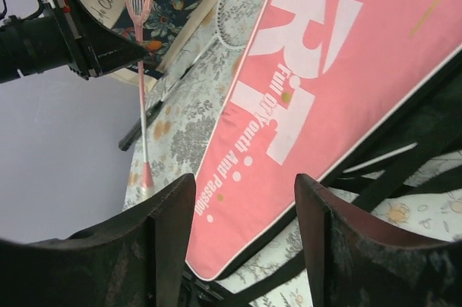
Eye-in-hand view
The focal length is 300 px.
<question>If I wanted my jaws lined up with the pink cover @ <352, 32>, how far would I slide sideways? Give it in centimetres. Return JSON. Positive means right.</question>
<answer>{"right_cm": 9.6}</answer>
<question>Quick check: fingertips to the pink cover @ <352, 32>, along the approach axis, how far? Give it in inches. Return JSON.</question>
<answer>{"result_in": 6.4}</answer>
